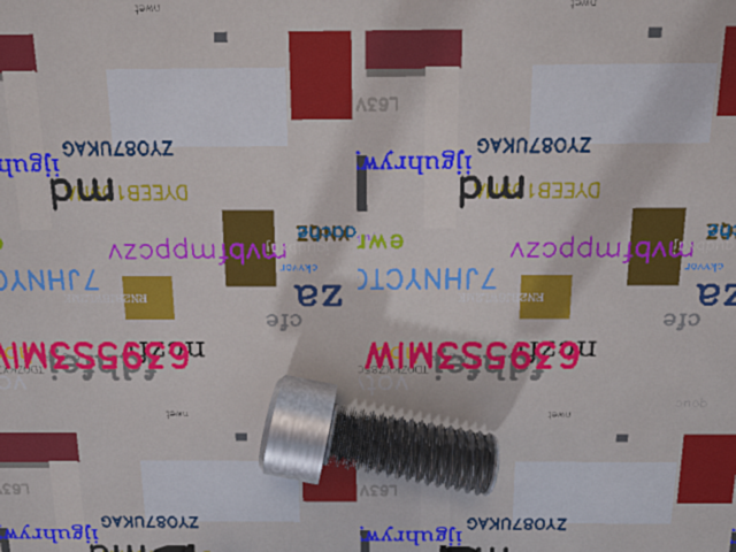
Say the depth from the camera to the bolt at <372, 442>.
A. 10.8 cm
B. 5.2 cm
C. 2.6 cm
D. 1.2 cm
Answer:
A
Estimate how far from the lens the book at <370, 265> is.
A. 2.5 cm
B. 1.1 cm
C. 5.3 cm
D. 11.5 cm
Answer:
D
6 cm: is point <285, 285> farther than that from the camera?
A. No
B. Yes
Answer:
B
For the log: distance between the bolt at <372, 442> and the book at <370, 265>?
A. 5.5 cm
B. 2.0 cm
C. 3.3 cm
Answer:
C
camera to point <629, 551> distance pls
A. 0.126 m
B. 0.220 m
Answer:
A
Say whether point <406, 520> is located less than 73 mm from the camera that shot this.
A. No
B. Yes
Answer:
A
